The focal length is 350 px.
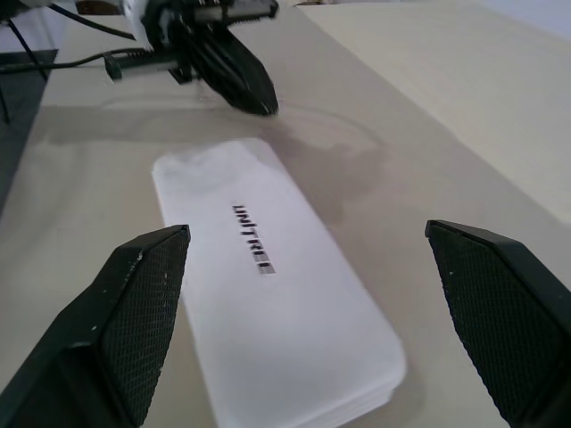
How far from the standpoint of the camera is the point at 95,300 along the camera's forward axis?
0.062 metres

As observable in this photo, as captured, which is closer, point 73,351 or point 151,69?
point 73,351

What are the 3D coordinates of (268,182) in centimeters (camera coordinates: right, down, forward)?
(-0.9, -2.4, 25.6)

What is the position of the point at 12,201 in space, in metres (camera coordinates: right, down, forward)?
(-0.198, -0.010, 0.260)

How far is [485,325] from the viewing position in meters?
0.074

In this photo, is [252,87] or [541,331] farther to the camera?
[252,87]

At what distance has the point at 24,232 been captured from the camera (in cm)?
23.5

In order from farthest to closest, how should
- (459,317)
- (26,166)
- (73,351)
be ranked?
(26,166) → (459,317) → (73,351)

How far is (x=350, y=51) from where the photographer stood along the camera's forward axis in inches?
20.00

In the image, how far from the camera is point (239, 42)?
0.234m

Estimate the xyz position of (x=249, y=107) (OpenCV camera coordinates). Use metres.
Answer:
(-0.020, -0.069, 0.225)

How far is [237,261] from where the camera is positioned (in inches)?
7.93

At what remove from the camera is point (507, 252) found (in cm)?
7.3

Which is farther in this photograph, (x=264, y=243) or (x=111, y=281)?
(x=264, y=243)

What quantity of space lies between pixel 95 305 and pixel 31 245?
209 mm

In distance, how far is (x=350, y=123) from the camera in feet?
1.175

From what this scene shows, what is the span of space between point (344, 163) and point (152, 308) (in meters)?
0.251

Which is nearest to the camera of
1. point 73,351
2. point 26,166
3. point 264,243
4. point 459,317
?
point 73,351

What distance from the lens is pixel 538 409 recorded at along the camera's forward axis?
0.201 ft

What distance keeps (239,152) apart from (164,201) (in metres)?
0.075

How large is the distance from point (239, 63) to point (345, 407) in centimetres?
20.0

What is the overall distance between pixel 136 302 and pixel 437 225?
0.080 meters

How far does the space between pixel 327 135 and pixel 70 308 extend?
29.9 centimetres
